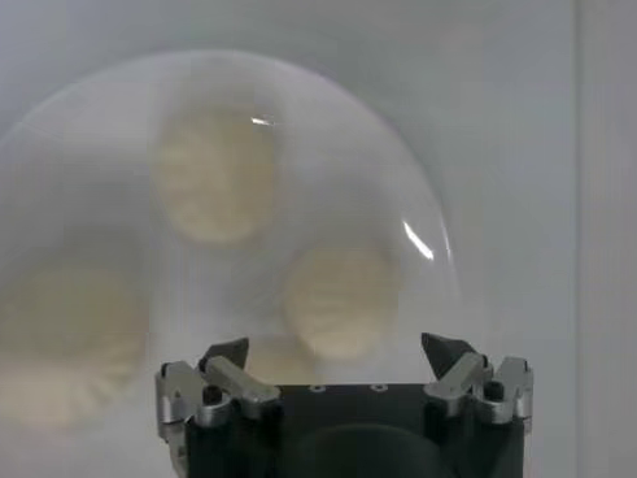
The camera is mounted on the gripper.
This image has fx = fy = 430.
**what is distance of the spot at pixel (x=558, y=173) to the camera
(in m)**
0.398 meters

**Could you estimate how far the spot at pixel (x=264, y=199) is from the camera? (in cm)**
28.2 centimeters

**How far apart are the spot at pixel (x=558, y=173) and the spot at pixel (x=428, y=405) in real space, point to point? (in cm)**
33.1 centimeters

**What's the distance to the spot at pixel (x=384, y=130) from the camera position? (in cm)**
29.7 centimeters

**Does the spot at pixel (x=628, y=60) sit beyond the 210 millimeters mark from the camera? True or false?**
true

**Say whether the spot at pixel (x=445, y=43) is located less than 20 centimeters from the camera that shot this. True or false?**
false

